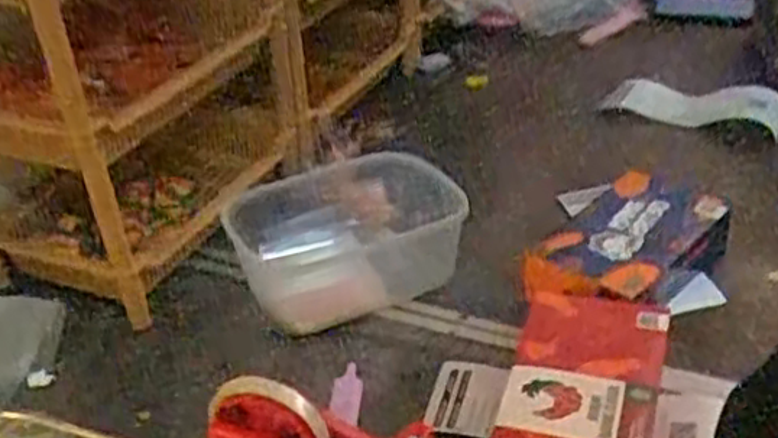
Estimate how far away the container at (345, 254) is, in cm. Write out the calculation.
Edges: (244, 274), (468, 199)
Actual size ≈ 22.2 cm
Size in pixels = √((468 - 244)² + (274 - 199)²) = 236 px
Focal length ≈ 940 px
Depth = focal length × actual size / size in pixels = 940 × 22.2 / 236 = 88.4 cm
